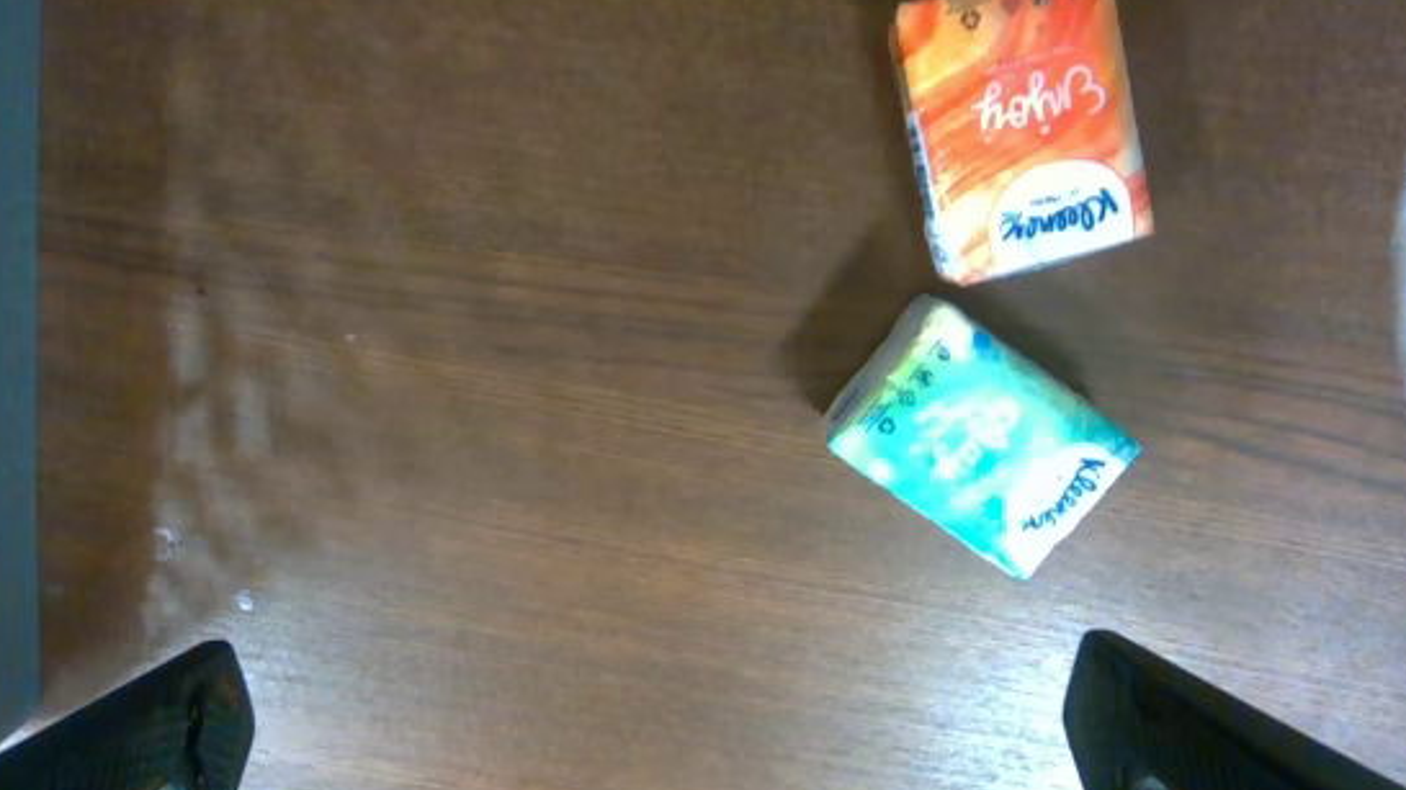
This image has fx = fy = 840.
Could a parallel gripper set to 2.6 cm close around the teal packet located at x=956, y=425?
(1) No
(2) Yes
-> (1)
I'm curious how long the teal packet located at x=956, y=425 is.
(1) 12.5 cm
(2) 7.6 cm
(3) 2.8 cm
(4) 4.6 cm
-> (2)
